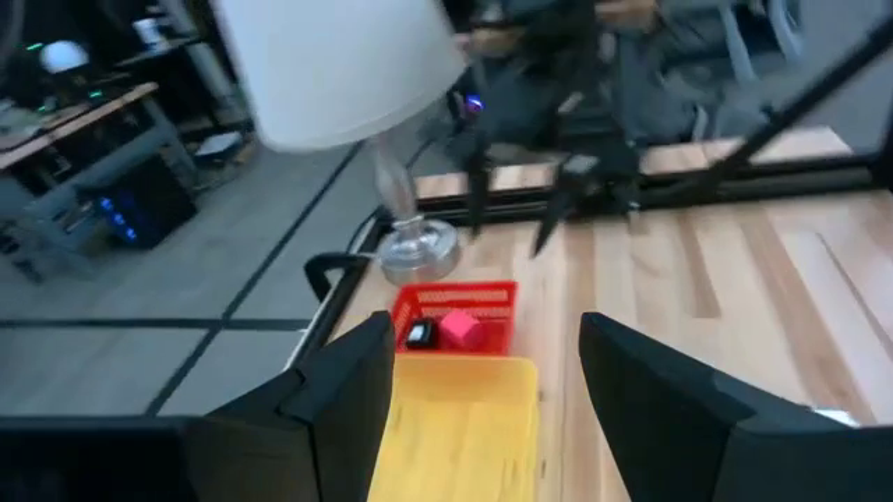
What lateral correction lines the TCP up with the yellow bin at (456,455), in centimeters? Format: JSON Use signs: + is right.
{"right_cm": -0.4}
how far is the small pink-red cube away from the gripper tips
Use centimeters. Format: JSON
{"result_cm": 43.2}
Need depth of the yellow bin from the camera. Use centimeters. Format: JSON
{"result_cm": 45.1}
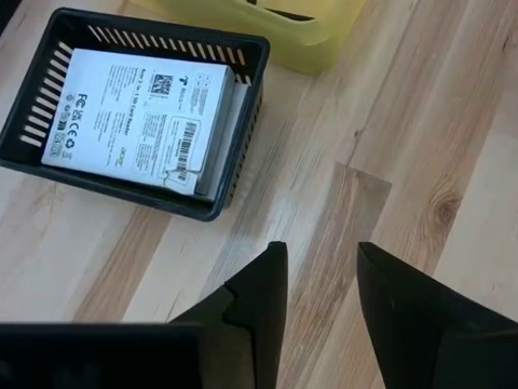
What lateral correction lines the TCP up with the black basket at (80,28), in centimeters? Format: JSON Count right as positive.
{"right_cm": -15.6}
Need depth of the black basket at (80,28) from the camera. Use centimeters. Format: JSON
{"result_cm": 23.7}
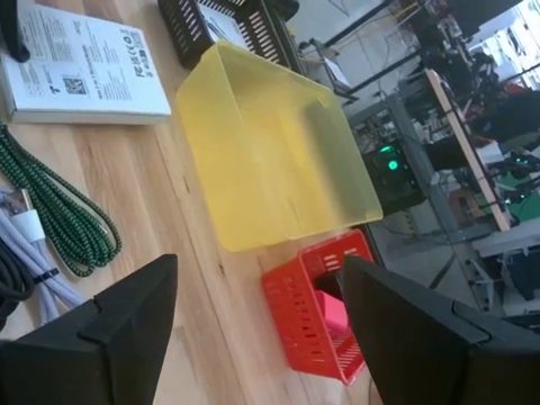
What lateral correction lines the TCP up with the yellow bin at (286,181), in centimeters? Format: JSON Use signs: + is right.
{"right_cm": 6.2}
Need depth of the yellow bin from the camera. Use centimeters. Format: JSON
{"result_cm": 45.2}
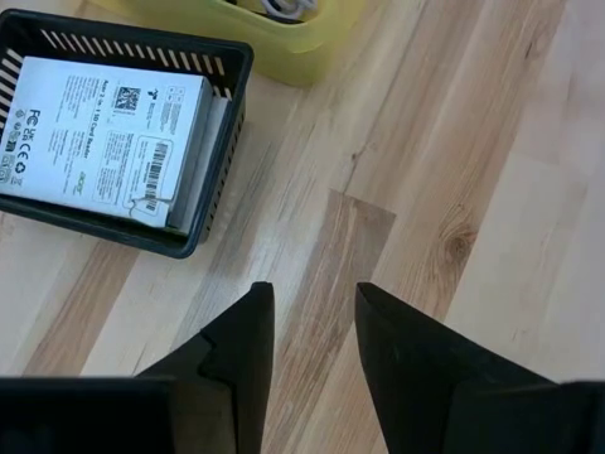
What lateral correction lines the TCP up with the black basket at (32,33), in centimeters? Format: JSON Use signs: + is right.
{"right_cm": -15.7}
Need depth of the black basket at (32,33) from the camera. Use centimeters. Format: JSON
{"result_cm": 23.8}
